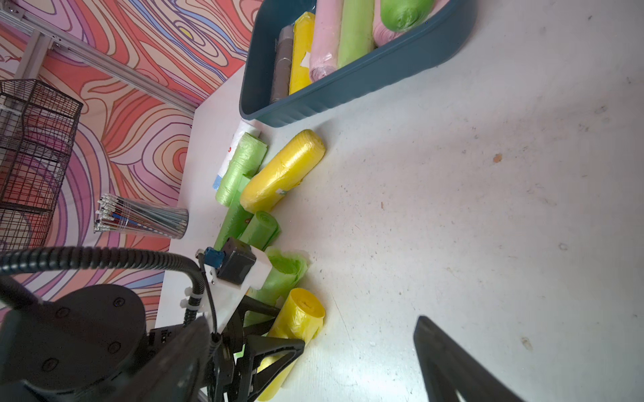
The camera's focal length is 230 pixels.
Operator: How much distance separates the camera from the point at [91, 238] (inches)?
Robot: I'd say 24.1 inches.
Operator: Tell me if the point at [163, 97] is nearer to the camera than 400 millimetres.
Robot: nope
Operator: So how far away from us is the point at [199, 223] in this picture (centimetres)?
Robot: It's about 58.3 centimetres away.
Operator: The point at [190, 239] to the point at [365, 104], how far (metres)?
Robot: About 0.540 metres.
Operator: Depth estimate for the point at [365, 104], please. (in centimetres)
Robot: Estimated at 30.8 centimetres.
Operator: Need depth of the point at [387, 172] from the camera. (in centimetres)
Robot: 26.6 centimetres.
